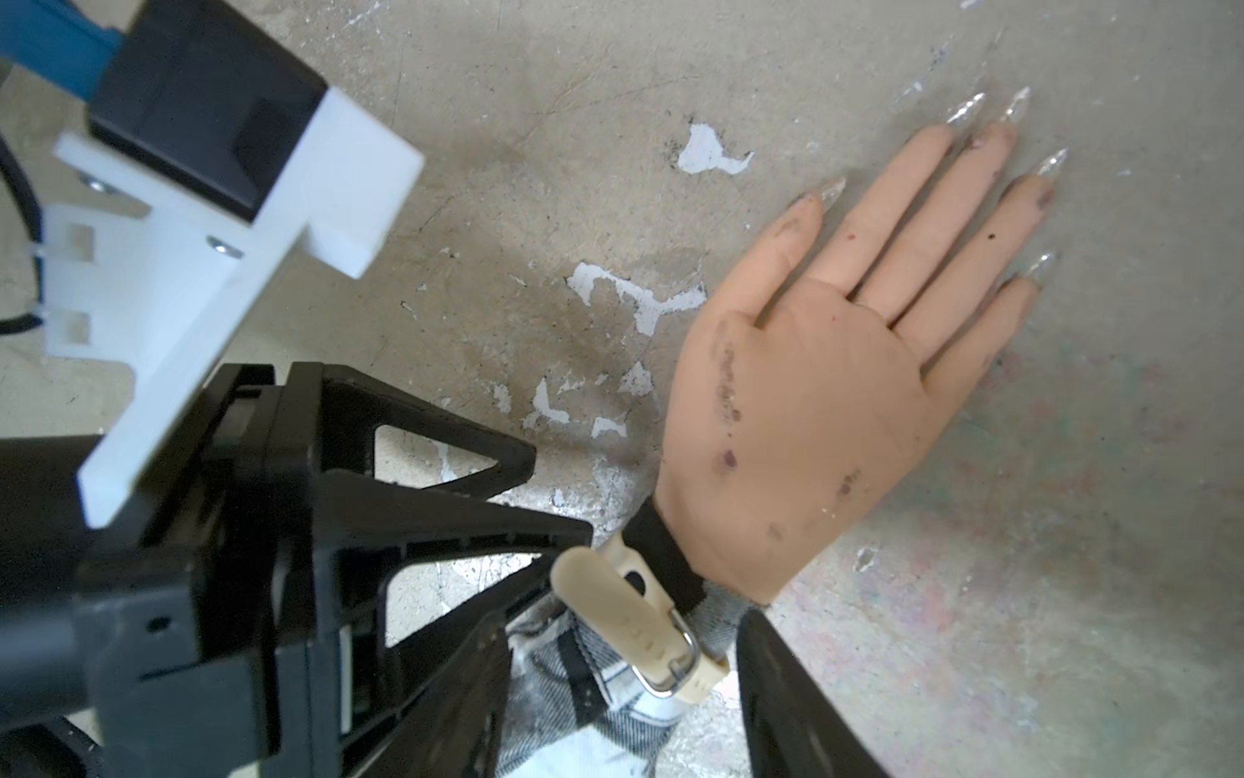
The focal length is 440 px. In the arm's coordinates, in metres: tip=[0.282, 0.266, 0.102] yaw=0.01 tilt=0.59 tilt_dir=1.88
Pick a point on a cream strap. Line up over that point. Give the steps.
Cream strap: pixel (684, 676)
Where the gripper would land: (646, 576)
Offset right in the image ≈ 0.012 m
Offset up in the image ≈ -0.022 m
Image right, in the arm's axes = (cos(yaw), sin(yaw)) = (cos(0.01), sin(0.01)) = (1.000, 0.010)
Image up, in the arm's axes = (-sin(yaw), cos(yaw)) = (-0.010, 1.000)
Move = offset right · image right + offset up · image up = 0.012 · (1.000, 0.010) + (-0.022) · (-0.010, 1.000) = (0.012, -0.022) m
New position = tip + move = (0.282, 0.266) + (0.012, -0.022) = (0.294, 0.244) m
Length of the move = √(0.012² + (-0.022)²) = 0.025 m
Lined up to begin with (within 0.02 m)? 0.025 ≥ 0.02, so no
